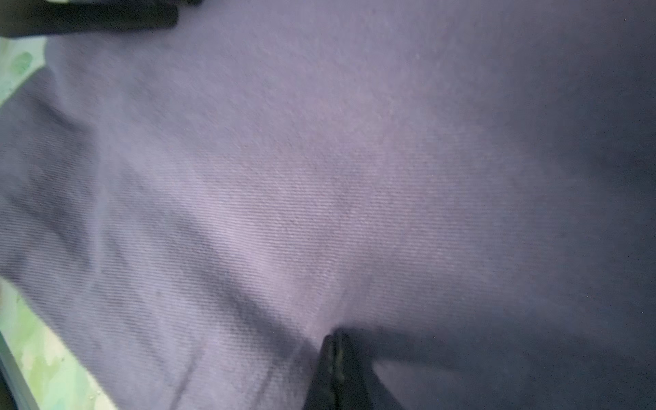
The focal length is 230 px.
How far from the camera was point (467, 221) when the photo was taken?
9.3 centimetres

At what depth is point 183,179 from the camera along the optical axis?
0.103m

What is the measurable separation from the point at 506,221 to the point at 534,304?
30 mm

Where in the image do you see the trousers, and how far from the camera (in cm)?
(319, 178), 9.5 cm

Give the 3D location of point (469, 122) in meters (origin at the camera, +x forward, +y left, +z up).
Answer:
(0.095, -0.058, 0.034)

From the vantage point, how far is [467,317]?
0.294 ft

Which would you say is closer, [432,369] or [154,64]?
[432,369]

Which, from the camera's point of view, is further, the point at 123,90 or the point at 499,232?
the point at 123,90

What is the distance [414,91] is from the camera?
0.096m

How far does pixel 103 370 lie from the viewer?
100mm

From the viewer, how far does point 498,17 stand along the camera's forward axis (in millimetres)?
96

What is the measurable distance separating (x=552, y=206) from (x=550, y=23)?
0.223ft

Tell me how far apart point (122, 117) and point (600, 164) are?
20.3 cm

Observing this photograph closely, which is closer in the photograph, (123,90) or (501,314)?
(501,314)

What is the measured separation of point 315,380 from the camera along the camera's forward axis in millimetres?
70

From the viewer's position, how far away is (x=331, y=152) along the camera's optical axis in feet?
0.314

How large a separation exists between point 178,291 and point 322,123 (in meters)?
0.090

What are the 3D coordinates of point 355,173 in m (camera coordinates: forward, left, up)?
(0.094, -0.011, 0.014)
